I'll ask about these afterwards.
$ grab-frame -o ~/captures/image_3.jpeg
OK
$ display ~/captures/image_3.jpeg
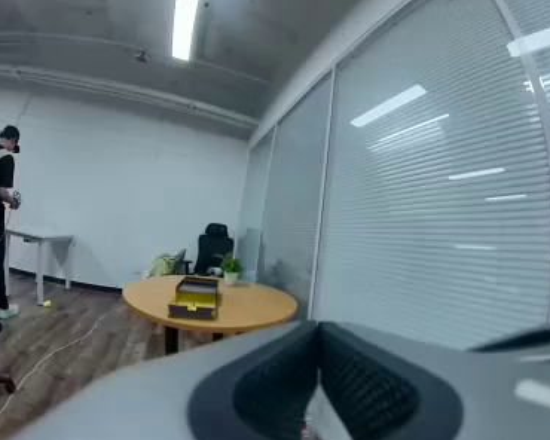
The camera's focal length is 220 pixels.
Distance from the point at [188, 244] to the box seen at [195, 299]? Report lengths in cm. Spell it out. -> Two hundred forty-four centimetres
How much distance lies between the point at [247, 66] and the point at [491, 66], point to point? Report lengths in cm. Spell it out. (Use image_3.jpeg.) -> Three hundred forty-four centimetres
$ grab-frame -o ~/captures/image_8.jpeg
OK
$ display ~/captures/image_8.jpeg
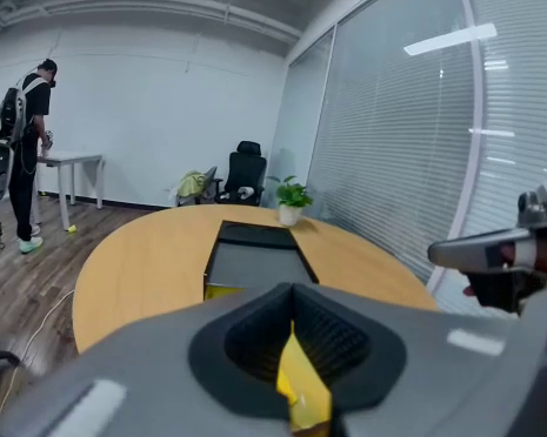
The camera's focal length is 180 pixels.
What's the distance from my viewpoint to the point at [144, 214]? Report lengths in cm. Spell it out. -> Two hundred twenty-two centimetres
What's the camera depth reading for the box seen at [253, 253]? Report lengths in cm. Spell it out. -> Forty-one centimetres
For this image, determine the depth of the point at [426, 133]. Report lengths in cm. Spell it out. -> Fifty-three centimetres
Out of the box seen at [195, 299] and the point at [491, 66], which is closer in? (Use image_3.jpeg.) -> The point at [491, 66]
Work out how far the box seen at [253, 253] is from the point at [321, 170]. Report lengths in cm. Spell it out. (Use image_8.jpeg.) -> One hundred one centimetres
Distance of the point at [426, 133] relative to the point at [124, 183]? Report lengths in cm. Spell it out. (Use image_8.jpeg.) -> Three hundred twenty-two centimetres
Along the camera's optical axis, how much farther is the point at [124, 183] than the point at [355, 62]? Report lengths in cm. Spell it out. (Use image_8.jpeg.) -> One hundred twenty-eight centimetres
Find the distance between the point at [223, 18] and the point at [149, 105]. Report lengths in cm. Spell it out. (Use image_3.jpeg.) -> One hundred seventy-five centimetres
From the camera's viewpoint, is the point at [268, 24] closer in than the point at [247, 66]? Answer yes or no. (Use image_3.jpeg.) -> Yes
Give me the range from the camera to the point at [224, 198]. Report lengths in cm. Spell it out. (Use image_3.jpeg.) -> Three hundred fifty-eight centimetres
